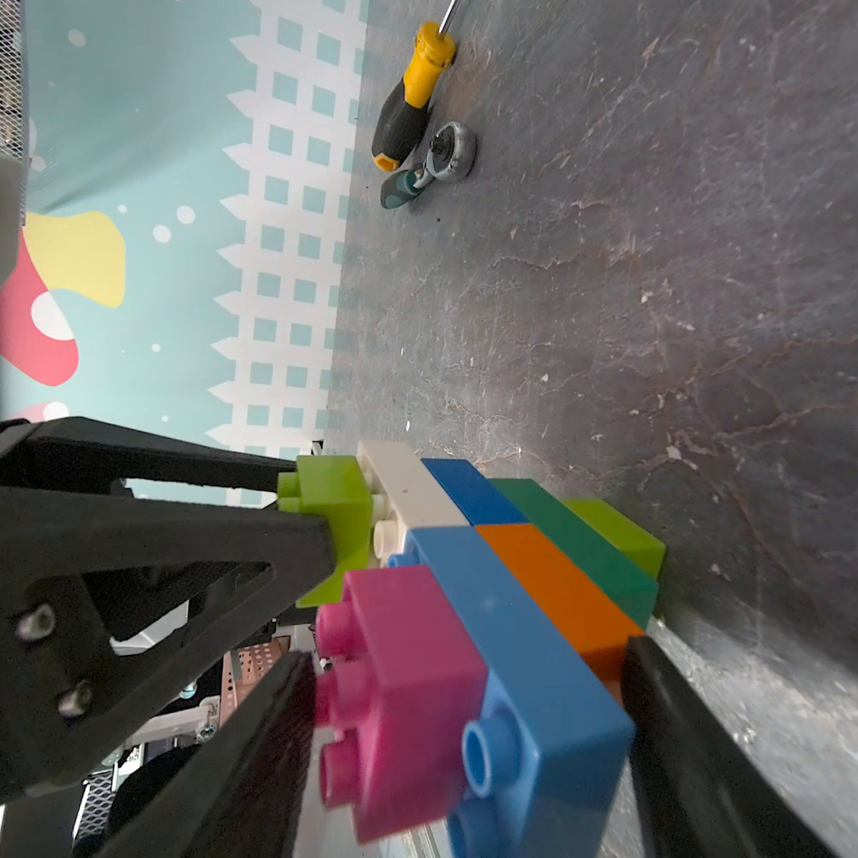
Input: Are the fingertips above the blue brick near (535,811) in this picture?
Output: yes
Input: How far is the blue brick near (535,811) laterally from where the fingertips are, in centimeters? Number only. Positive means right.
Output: 1.1
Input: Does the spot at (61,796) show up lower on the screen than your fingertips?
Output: yes
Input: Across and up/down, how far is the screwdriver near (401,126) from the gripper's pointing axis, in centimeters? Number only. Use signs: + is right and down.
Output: [-4.6, -10.7]
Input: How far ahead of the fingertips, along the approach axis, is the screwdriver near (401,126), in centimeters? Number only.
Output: 34.5
